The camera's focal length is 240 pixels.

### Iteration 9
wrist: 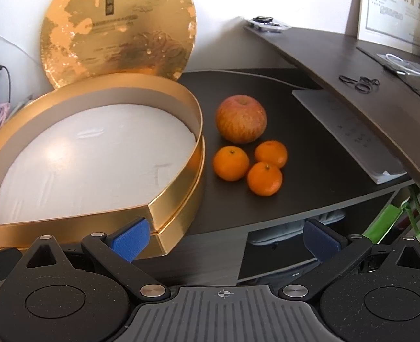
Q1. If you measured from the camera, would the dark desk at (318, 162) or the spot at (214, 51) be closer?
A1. the dark desk at (318, 162)


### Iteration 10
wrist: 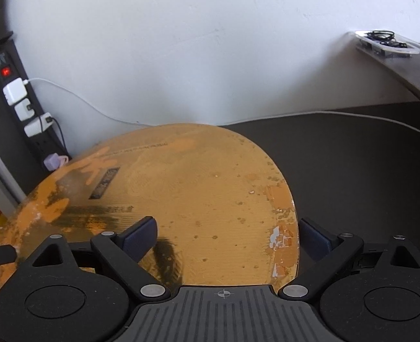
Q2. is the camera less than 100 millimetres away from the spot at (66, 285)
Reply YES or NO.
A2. YES

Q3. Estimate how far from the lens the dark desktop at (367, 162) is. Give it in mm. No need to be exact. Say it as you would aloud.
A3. two hundred seventy-nine millimetres

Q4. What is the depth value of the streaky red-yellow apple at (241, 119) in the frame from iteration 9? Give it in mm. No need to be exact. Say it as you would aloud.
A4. three hundred forty millimetres

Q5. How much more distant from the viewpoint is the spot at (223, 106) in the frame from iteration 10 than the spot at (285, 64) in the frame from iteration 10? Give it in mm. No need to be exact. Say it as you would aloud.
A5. seventy-four millimetres

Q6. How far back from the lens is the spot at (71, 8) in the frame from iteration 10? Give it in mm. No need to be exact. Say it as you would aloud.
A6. three hundred thirty-four millimetres

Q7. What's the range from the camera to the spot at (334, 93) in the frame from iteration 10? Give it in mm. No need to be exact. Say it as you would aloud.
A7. three hundred sixty-three millimetres

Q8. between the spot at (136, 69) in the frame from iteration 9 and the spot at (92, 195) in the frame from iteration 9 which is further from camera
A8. the spot at (136, 69) in the frame from iteration 9

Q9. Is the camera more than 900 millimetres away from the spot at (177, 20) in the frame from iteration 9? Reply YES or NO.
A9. NO

